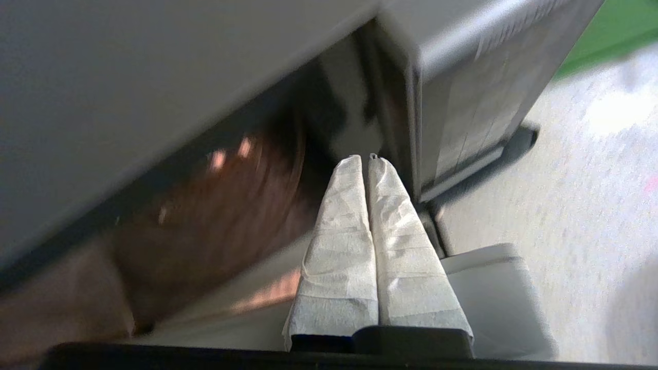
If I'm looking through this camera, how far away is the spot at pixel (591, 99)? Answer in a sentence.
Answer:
From where the picture was taken, the spot at pixel (591, 99) is about 34.6 centimeters away.
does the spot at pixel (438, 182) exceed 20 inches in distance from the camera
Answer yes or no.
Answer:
No
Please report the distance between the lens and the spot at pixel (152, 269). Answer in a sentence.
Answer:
Relative to the camera, the spot at pixel (152, 269) sits at a depth of 38.7 centimeters.
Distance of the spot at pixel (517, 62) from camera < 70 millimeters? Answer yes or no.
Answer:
No
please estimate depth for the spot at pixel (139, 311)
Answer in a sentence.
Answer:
The distance from the camera to the spot at pixel (139, 311) is 38.4 centimeters.
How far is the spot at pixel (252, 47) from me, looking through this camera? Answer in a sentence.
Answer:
The distance from the camera to the spot at pixel (252, 47) is 11.5 centimeters.
